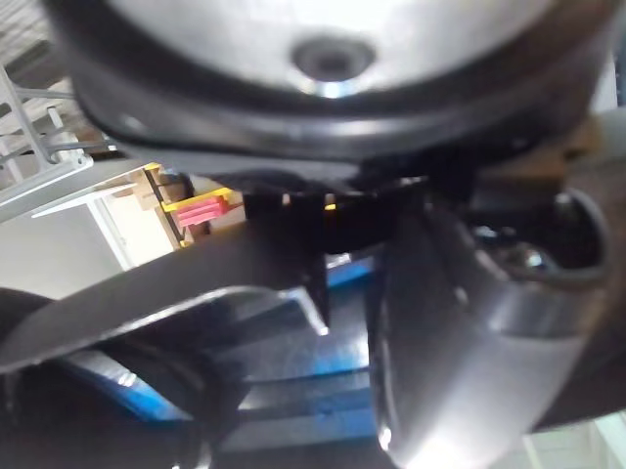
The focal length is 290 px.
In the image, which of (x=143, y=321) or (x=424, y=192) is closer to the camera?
(x=424, y=192)

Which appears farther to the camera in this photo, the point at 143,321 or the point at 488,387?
the point at 143,321

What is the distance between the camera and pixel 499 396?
70 millimetres

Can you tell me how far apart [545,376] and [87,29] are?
10.5 centimetres

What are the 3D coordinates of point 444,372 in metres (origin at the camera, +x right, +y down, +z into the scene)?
(0.028, 0.028, 0.068)

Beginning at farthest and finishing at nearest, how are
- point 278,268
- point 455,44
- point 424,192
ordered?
point 278,268, point 424,192, point 455,44

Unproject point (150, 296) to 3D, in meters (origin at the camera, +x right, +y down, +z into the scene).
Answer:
(-0.059, 0.015, 0.098)

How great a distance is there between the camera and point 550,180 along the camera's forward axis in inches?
2.10

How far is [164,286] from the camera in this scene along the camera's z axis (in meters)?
0.10

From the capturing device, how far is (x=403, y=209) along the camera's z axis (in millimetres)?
77

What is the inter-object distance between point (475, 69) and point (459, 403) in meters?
0.07

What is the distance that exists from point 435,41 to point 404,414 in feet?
0.30

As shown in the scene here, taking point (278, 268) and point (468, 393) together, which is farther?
point (278, 268)

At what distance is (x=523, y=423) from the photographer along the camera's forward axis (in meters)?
0.08

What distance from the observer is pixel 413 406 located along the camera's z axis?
0.08 metres

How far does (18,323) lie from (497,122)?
191 mm

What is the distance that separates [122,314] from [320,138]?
0.09 meters

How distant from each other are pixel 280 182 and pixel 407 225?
34 millimetres

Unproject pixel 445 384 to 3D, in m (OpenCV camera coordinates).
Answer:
(0.028, 0.032, 0.070)

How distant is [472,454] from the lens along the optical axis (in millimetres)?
95

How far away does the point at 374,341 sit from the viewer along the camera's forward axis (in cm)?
10.5

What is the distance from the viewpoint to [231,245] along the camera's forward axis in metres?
0.10

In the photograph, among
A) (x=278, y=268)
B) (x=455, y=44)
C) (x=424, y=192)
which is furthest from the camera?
(x=278, y=268)
